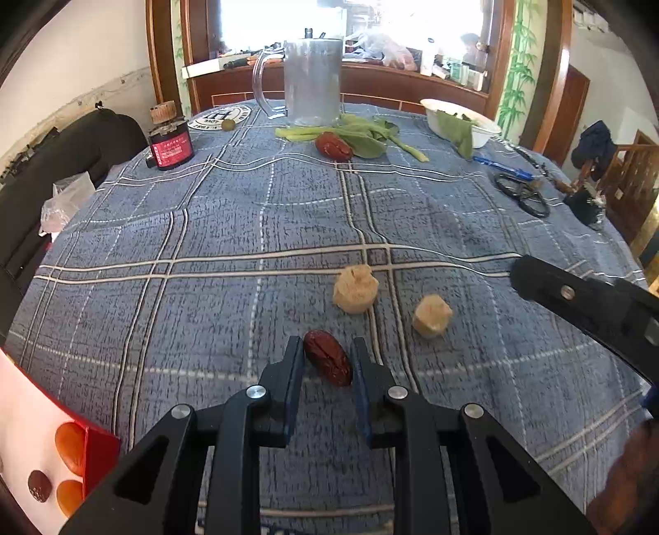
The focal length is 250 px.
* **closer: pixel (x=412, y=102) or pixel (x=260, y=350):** Pixel (x=260, y=350)
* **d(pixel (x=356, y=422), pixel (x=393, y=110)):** 21 in
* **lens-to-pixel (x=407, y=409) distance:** 3 in
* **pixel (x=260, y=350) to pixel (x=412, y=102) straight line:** 35 in
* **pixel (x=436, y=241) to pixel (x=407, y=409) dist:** 6 in
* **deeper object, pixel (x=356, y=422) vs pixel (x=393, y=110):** Pixel (x=393, y=110)
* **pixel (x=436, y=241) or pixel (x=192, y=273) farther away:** Pixel (x=436, y=241)
